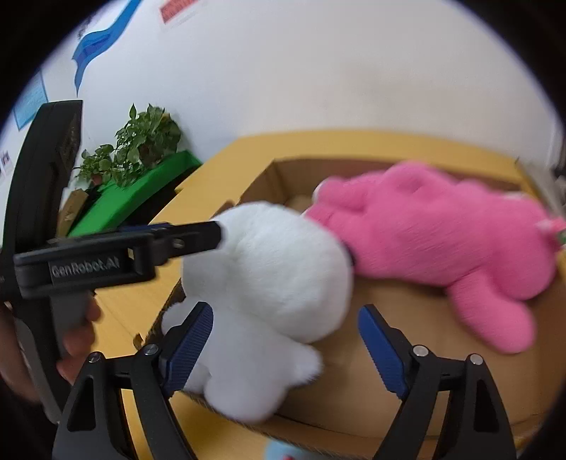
- What distance separates the spot at pixel (302,269) from the camera?
- Roughly 15 cm from the viewpoint.
- Tell me if the spot at pixel (432,159) is beyond 100 cm from the camera. Answer yes or no.
- no
- What distance separates the spot at pixel (404,309) from the spot at pixel (267,212)?
- About 18 cm.
- Camera-to-spot at pixel (232,215) range?
- It's about 17 cm away.
